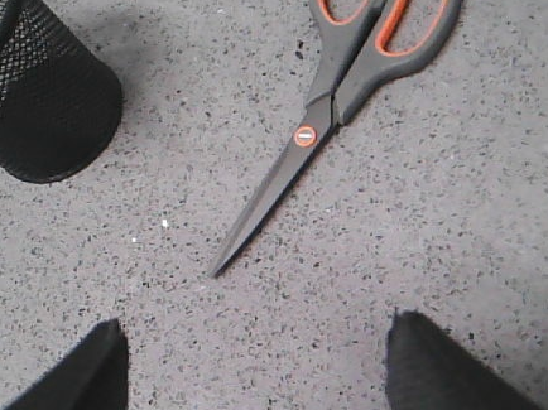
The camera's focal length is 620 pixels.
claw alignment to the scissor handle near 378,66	57 mm to the right / 25 mm up.
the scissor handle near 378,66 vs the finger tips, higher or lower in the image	Higher.
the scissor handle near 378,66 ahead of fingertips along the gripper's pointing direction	198 mm.
